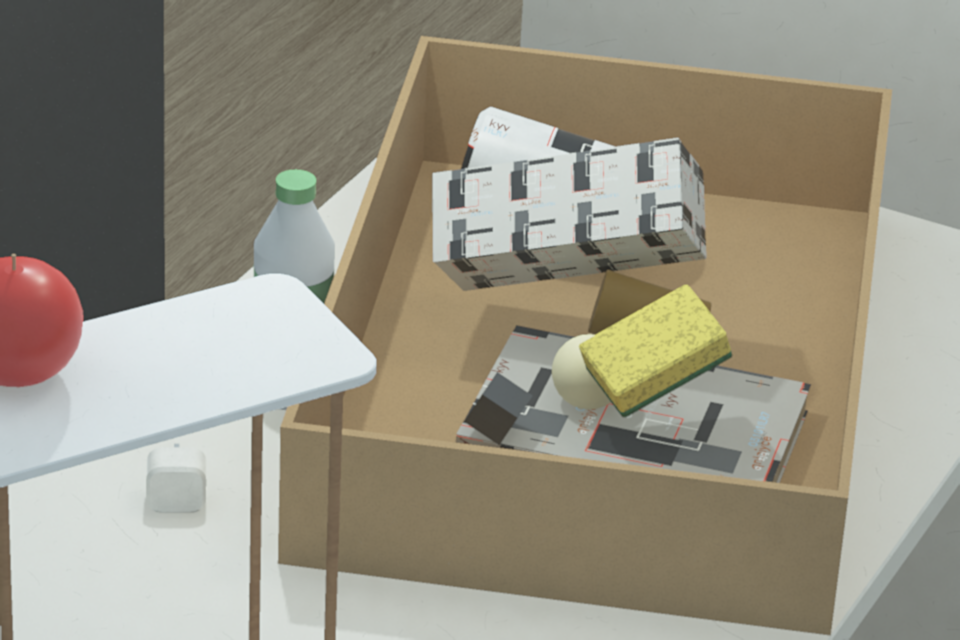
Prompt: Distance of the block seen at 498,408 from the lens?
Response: about 2.56 m

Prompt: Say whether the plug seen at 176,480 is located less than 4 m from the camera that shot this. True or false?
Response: true

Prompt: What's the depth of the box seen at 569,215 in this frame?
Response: about 2.63 m

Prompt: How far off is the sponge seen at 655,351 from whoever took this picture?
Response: about 2.54 m

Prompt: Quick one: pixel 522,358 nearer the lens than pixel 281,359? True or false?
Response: false

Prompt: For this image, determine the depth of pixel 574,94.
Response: about 2.92 m

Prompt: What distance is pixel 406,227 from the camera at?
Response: about 2.89 m

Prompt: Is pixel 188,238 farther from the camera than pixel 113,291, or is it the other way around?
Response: pixel 188,238

